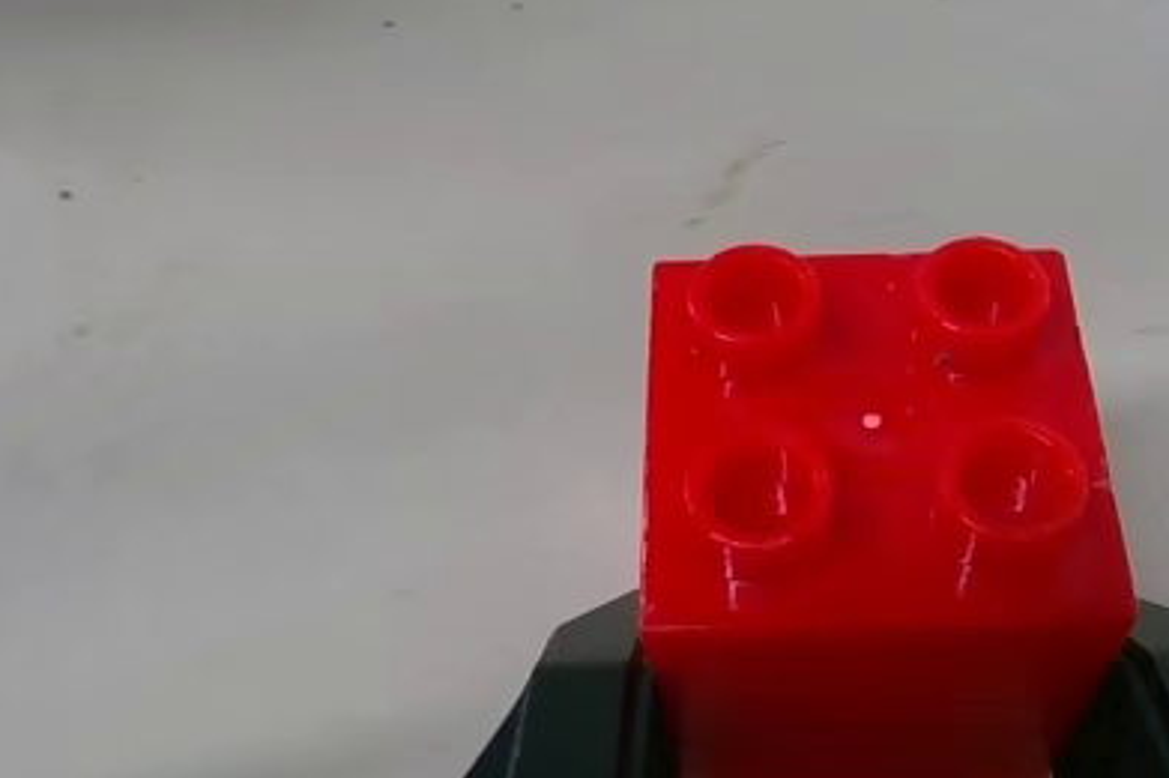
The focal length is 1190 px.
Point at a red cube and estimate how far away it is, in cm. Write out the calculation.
Position in the image: (880, 543)
Edge pixels: (643, 537), (1118, 519)
Apparent size = √((1118 - 643)² + (537 - 519)²) = 475 px
Physical size ≈ 3.1 cm
Depth = focal length · physical size / apparent size = 1190 · 3.1 / 475 = 7.8 cm
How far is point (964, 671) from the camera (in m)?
0.077
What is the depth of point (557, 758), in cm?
6.9
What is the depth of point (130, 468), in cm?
12.4
